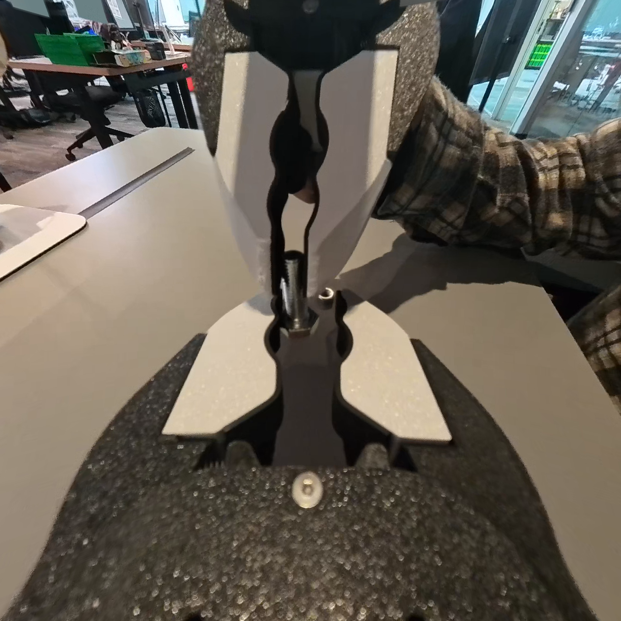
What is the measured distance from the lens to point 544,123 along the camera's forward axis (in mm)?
2984

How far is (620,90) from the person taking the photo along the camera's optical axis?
90.28 inches

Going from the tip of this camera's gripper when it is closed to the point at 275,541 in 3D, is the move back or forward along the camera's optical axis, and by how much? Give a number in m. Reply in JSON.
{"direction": "back", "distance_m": 0.101}

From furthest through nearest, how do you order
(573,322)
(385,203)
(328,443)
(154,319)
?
(573,322) > (154,319) > (385,203) > (328,443)

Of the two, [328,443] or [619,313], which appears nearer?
[328,443]

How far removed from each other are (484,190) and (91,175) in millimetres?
601

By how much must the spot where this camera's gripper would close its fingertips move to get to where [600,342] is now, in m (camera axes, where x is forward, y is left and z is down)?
(0.103, -0.275, 0.040)

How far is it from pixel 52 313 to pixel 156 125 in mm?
3554

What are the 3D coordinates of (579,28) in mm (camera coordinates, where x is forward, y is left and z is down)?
(2526, -2607, -2732)

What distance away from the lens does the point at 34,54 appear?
208.4 cm

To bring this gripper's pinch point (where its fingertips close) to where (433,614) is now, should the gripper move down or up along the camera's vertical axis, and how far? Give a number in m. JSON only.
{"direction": "down", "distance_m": 0.053}

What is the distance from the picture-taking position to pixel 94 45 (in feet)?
5.364

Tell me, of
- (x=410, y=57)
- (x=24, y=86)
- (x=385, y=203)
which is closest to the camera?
(x=410, y=57)

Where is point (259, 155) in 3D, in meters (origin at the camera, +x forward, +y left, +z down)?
(0.095, 0.019, -0.057)

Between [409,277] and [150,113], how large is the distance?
3.633m

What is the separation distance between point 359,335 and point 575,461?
197 millimetres

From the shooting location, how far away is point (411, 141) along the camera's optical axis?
18.7 centimetres

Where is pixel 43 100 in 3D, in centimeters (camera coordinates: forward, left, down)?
(213.8, 219.1, -172.4)

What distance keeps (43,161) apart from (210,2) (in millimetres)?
3613

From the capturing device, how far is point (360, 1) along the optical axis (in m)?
0.093

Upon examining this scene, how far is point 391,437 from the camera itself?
6.3cm

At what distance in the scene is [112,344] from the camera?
22.4cm

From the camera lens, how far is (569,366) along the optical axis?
8.70 inches

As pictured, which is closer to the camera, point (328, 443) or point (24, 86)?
point (328, 443)

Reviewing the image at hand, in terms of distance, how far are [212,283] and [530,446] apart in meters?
0.301

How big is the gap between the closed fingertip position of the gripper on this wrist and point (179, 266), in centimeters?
21.9

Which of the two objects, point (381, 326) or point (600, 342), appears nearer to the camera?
point (381, 326)
